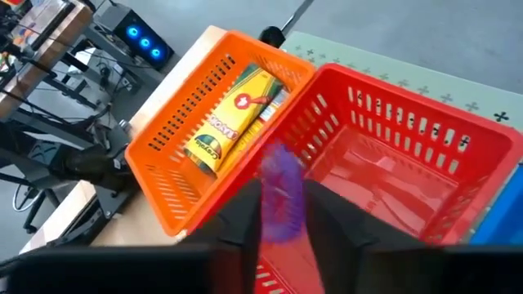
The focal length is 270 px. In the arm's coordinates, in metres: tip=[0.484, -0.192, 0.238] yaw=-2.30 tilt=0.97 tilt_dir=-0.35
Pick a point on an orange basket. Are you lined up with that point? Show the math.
Orange basket: pixel (176, 139)
Going straight down, the gripper lands at: (342, 231)
Error right in the image ≈ -0.137 m
Error up in the image ≈ 0.093 m
Image right, in the arm's axes = (cos(yaw), sin(yaw)) = (cos(-2.30), sin(-2.30)) = (-0.666, -0.746)
Image up, in the arm's axes = (-sin(yaw), cos(yaw)) = (0.746, -0.666)
Move = error right × image right + error up × image up = -0.137 × (-0.666, -0.746) + 0.093 × (0.746, -0.666) = (0.161, 0.040) m
Goal = tip + move = (0.484, -0.192) + (0.161, 0.040) = (0.645, -0.152) m
Length of the move = √(0.161² + 0.040²) = 0.166 m
Lined up (within 0.02 m)? 0.166 ≥ 0.02, so no
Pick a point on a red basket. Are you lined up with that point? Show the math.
Red basket: pixel (425, 163)
Going straight down, the gripper lands at: (342, 231)
Error right in the image ≈ 0.061 m
Error up in the image ≈ 0.036 m
Image right, in the arm's axes = (cos(yaw), sin(yaw)) = (cos(-2.30), sin(-2.30)) = (-0.666, -0.746)
Image up, in the arm's axes = (-sin(yaw), cos(yaw)) = (0.746, -0.666)
Move = error right × image right + error up × image up = 0.061 × (-0.666, -0.746) + 0.036 × (0.746, -0.666) = (-0.014, -0.069) m
Goal = tip + move = (0.484, -0.192) + (-0.014, -0.069) = (0.470, -0.261) m
Length of the move = √((-0.014)² + (-0.069)²) = 0.070 m
Lined up (within 0.02 m)? 0.070 ≥ 0.02, so no
